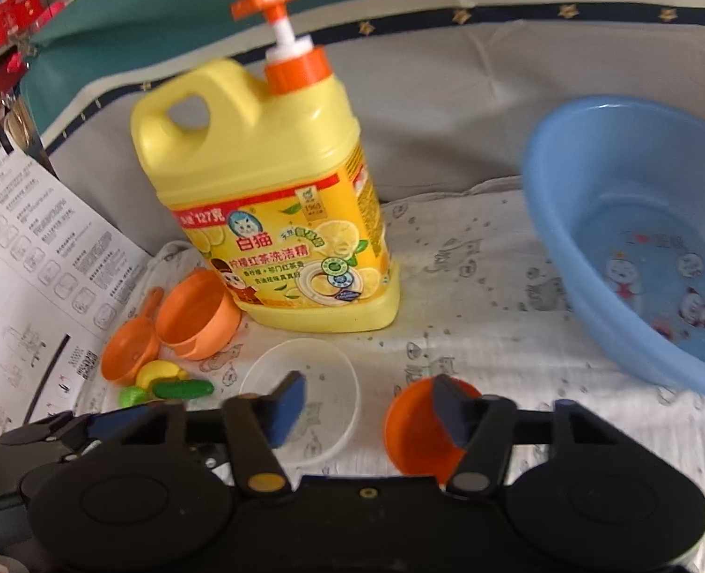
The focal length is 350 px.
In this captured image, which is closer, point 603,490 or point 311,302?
point 603,490

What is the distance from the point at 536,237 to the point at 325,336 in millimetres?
201

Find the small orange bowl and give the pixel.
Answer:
(420, 432)

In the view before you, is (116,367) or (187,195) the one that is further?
(116,367)

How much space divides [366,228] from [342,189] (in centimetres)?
3.6

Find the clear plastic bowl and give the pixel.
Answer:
[326, 385]

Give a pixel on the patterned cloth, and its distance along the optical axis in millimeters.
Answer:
[472,277], 283 millimeters

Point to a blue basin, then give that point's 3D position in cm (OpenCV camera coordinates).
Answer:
(635, 240), at (25.8, -4.5, 23.8)

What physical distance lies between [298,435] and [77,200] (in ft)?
1.960

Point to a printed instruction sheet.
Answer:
(41, 268)

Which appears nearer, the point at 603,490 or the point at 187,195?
the point at 603,490

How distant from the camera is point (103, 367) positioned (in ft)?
1.082

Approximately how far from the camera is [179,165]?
0.187 metres

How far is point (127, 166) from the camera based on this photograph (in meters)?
0.414

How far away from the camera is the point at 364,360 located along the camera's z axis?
10.43 inches

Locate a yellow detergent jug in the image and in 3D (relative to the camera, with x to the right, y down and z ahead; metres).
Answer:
(266, 212), at (-0.051, -0.044, 0.199)

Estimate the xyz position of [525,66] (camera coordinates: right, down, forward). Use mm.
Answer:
(150, -196, 234)

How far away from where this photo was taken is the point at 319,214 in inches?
7.74

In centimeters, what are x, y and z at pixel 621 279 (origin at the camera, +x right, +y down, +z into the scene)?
(22.3, -0.8, 22.7)

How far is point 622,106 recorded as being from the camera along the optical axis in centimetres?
20.4

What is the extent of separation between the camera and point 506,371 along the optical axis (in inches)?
8.73

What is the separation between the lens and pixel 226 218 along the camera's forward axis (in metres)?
0.210

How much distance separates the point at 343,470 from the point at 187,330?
0.741ft
